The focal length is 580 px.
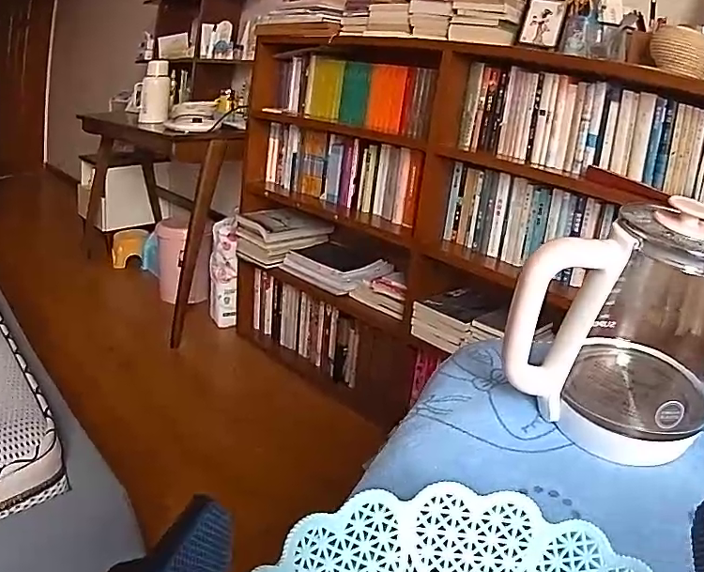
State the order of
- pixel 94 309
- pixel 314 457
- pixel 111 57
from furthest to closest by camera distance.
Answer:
pixel 111 57 > pixel 94 309 > pixel 314 457

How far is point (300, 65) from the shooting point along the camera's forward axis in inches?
71.79

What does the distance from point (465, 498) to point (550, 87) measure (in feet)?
3.757

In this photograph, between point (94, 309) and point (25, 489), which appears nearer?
point (25, 489)

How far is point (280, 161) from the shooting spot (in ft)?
6.382

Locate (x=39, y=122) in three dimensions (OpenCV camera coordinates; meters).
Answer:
(-3.086, -1.612, 4.891)

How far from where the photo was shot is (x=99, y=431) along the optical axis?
155.3 centimetres

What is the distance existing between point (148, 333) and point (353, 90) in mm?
1184

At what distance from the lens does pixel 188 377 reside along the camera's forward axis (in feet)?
6.182

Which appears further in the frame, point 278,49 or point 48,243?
point 48,243

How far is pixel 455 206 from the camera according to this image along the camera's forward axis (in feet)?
4.797

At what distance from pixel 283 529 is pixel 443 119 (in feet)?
3.467

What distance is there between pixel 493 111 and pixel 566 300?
0.490 metres

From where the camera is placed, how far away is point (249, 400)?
5.856 feet

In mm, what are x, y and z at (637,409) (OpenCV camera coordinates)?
(212, 91, 386)

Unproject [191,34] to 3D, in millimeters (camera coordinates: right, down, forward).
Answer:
(-792, -1177, 2472)

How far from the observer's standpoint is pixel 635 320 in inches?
15.27

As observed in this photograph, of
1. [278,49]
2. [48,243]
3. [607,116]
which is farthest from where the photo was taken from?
[48,243]

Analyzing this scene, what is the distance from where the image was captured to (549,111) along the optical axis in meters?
1.219

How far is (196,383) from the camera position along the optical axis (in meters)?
1.849

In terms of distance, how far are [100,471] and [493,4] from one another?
4.146 ft

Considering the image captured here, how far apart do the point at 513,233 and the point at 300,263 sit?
2.476ft

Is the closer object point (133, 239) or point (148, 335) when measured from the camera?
point (148, 335)
